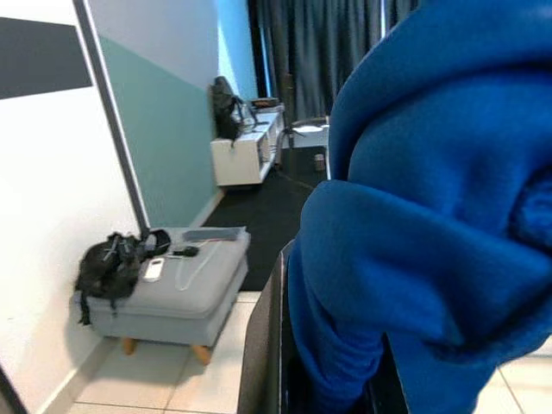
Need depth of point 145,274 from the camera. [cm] About 110.3 cm.
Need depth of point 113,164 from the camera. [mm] About 1288 mm.
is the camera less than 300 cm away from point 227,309 Yes.
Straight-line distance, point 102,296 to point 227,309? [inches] About 15.5 in.
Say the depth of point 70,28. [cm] About 112.7 cm.
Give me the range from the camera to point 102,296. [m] About 1.017 m.
